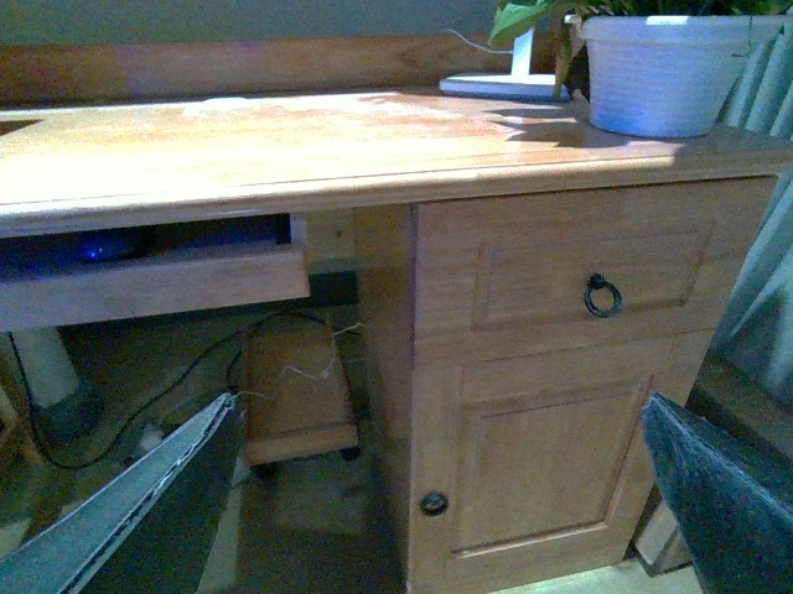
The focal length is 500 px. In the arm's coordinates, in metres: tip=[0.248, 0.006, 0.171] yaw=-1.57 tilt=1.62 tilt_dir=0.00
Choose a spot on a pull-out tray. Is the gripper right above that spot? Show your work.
Pull-out tray: pixel (150, 285)
Spot straight below the gripper: (434, 581)
Offset right in the image ≈ -0.209 m
Offset up in the image ≈ 0.275 m
Image right, in the arm's axes = (cos(yaw), sin(yaw)) = (cos(-1.57), sin(-1.57)) = (0.001, -1.000)
Image up, in the arm's axes = (-sin(yaw), cos(yaw)) = (1.000, 0.001)
Move = offset right × image right + offset up × image up = -0.209 × (0.001, -1.000) + 0.275 × (1.000, 0.001) = (0.275, 0.209) m
Goal = tip + move = (0.248, 0.006) + (0.275, 0.209) = (0.523, 0.215) m
Distance to move = √(0.275² + 0.209²) = 0.345 m
Lined up (within 0.02 m)? 0.345 ≥ 0.02, so no
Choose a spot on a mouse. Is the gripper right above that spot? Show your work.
Mouse: pixel (93, 248)
Spot straight below the gripper: (434, 581)
Offset right in the image ≈ -0.252 m
Offset up in the image ≈ 0.285 m
Image right, in the arm's axes = (cos(yaw), sin(yaw)) = (cos(-1.57), sin(-1.57)) = (0.001, -1.000)
Image up, in the arm's axes = (-sin(yaw), cos(yaw)) = (1.000, 0.001)
Move = offset right × image right + offset up × image up = -0.252 × (0.001, -1.000) + 0.285 × (1.000, 0.001) = (0.285, 0.252) m
Goal = tip + move = (0.248, 0.006) + (0.285, 0.252) = (0.533, 0.258) m
Distance to move = √(0.285² + 0.252²) = 0.380 m
Lined up (within 0.02 m)? 0.380 ≥ 0.02, so no
